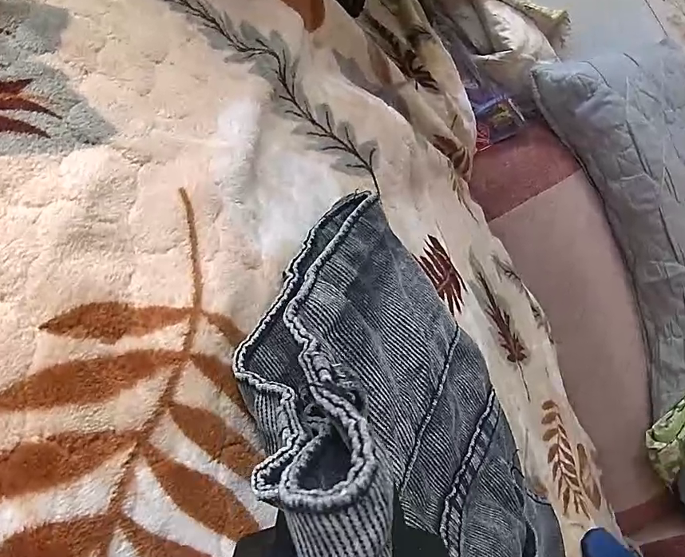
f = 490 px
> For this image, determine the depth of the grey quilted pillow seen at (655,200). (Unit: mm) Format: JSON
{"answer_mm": 632}
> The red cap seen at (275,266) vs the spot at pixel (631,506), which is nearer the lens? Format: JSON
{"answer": null}
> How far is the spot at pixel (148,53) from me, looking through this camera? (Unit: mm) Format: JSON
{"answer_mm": 173}
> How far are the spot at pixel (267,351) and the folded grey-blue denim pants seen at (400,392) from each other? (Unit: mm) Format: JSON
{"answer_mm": 51}
